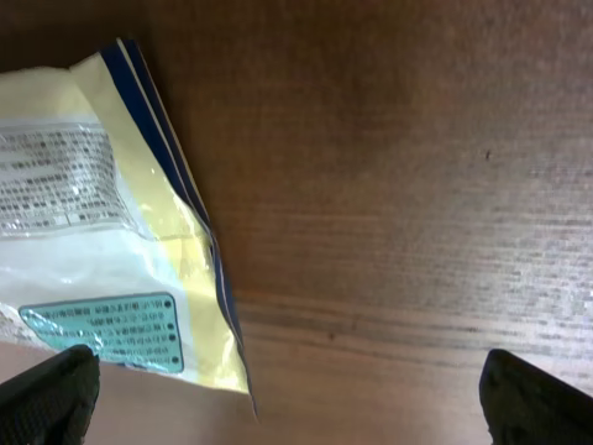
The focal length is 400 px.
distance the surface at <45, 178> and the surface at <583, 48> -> They're about 6.3 in apart.
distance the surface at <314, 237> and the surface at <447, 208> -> They're about 1.9 in apart.
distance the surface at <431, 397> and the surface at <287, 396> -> They're about 2.7 in apart.
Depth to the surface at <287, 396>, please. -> Estimated at 7.9 in.
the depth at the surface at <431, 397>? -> Roughly 7.0 in from the viewpoint.
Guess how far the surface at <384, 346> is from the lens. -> Somewhere near 6.7 in.
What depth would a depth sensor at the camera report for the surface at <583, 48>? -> The camera is 4.1 in from the surface at <583, 48>.
